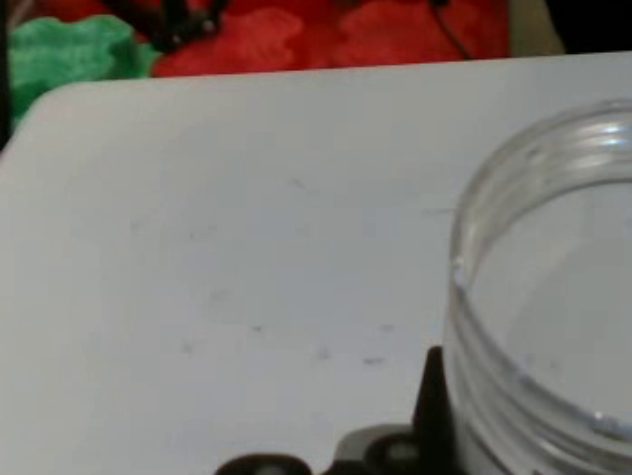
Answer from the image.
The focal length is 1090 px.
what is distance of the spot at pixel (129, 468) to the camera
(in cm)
50 cm
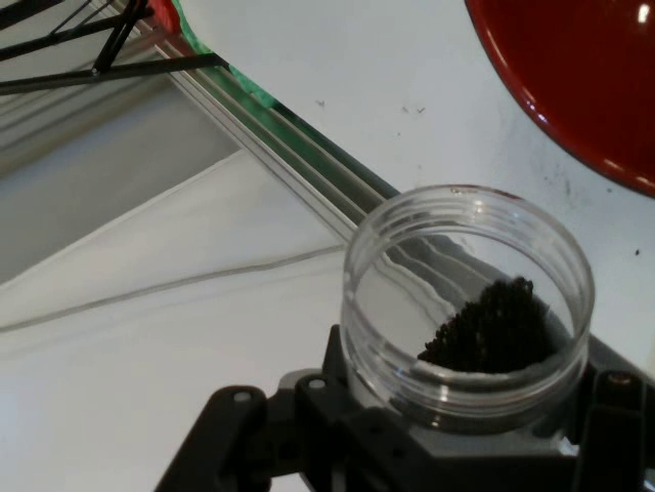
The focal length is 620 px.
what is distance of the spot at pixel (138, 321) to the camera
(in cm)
75 cm
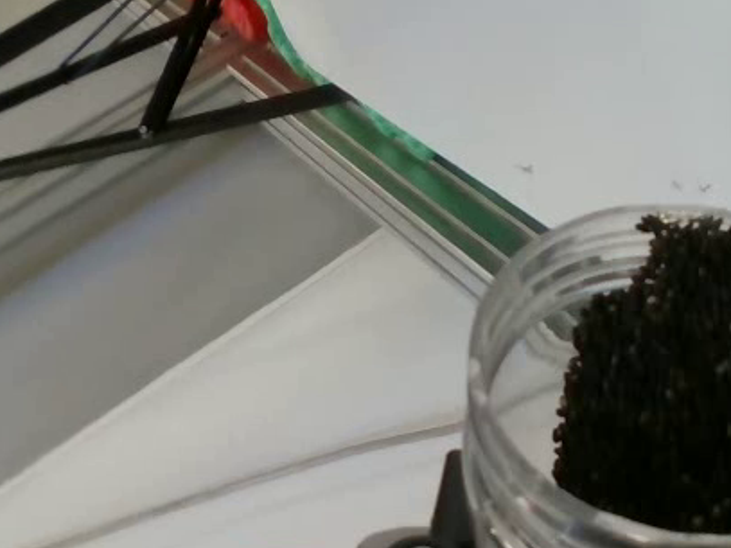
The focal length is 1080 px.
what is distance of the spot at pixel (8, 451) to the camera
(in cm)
91 cm
